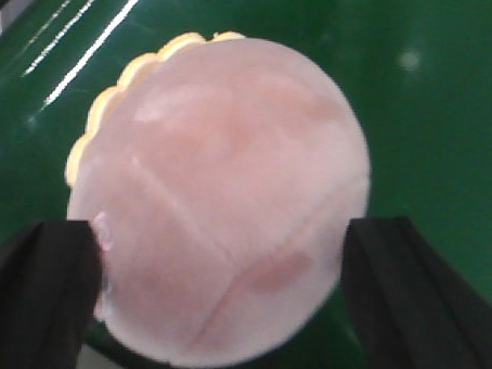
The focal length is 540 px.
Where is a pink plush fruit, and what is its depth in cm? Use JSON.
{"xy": [222, 210], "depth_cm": 10.9}
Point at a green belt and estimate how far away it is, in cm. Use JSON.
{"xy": [427, 46], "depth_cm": 25.3}
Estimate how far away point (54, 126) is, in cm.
22.5
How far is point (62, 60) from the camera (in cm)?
22.9
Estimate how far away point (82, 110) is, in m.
0.224
